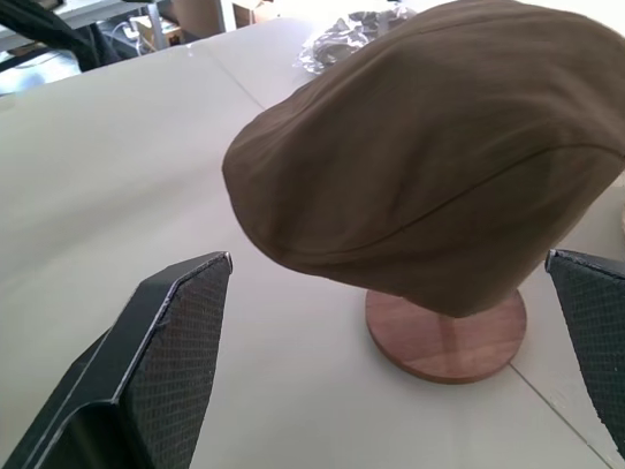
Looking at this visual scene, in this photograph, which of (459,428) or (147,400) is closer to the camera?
(147,400)

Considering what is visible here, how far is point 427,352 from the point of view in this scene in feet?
1.25

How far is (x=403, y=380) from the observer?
0.37 m

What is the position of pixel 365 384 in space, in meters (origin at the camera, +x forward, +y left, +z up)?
(0.373, -0.044, -0.124)

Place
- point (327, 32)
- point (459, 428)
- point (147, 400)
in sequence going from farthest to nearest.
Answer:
point (327, 32)
point (459, 428)
point (147, 400)

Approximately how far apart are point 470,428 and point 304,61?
64.4 centimetres

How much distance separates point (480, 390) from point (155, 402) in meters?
0.35

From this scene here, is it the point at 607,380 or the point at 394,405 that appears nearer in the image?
the point at 607,380

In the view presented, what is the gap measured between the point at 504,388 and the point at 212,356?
0.34 meters

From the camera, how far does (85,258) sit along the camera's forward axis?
49.8cm

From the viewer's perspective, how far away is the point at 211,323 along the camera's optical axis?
9.1 centimetres

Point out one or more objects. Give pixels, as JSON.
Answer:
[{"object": "cap", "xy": [444, 178]}]

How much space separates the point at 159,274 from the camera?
0.286 ft

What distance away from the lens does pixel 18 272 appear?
49.4 centimetres

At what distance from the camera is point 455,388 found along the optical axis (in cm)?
36.3

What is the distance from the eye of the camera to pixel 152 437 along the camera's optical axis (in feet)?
0.21

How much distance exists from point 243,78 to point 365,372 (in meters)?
0.57

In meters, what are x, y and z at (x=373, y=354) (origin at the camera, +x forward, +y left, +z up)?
(0.391, -0.053, -0.104)
